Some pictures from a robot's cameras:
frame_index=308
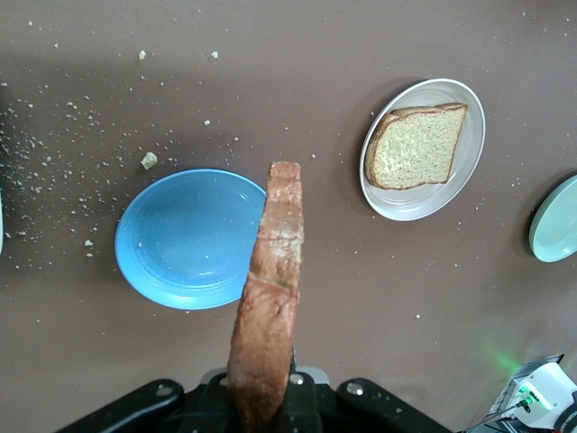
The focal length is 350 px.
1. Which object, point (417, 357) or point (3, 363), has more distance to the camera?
point (417, 357)
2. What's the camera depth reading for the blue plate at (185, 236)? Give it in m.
0.428
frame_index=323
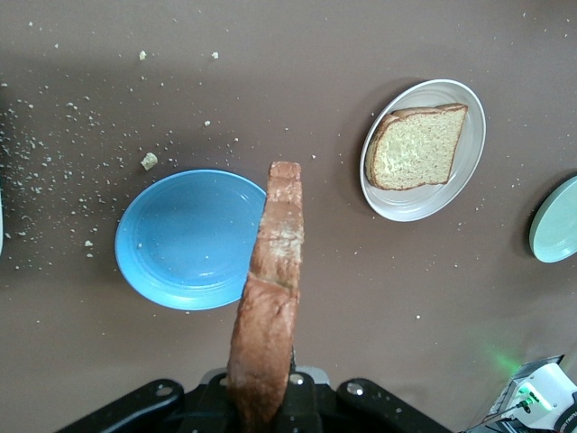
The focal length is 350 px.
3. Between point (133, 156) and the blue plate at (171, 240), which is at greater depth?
blue plate at (171, 240)
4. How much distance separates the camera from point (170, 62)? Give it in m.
0.339
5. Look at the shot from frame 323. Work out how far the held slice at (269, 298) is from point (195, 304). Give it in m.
0.396
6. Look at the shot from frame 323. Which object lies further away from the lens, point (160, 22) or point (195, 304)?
point (195, 304)
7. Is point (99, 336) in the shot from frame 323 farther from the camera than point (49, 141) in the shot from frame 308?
Yes
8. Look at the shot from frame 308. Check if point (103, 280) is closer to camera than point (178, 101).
No
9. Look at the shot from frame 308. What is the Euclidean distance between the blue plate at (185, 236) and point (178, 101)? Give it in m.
0.160
